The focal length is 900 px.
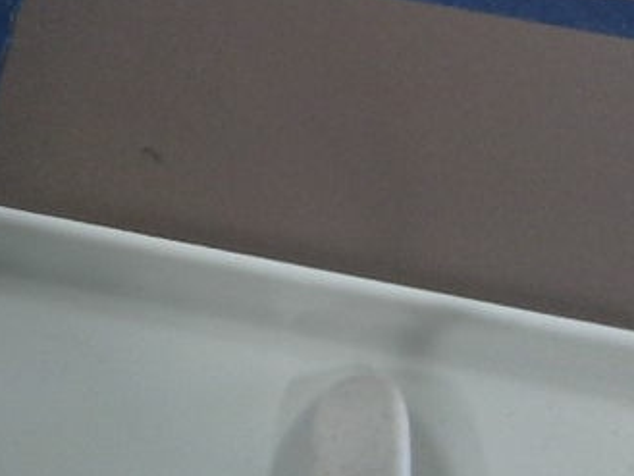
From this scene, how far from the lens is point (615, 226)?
7.46 inches

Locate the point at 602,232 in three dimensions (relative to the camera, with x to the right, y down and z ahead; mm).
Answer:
(60, -1, 189)

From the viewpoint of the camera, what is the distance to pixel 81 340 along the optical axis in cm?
17.6

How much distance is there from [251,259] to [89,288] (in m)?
0.033

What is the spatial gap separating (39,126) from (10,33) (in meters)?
0.023

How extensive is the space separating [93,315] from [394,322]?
0.194 ft

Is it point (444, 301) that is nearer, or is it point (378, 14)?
point (444, 301)

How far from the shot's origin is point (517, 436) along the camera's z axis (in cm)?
17.6

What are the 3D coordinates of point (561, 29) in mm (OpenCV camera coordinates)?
(55, -47, 199)

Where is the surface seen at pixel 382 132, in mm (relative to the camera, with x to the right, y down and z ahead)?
(14, -23, 192)

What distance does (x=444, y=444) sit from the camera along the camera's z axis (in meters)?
0.175

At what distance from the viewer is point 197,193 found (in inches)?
7.34

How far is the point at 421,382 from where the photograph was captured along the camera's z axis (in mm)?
177

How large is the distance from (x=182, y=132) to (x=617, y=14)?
0.101m

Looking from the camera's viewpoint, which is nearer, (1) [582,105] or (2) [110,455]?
(2) [110,455]

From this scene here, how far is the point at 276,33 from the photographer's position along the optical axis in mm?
195

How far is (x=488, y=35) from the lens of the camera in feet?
0.649

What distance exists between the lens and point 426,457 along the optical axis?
0.175 m

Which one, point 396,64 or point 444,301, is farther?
point 396,64

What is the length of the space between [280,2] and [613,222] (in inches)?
3.39
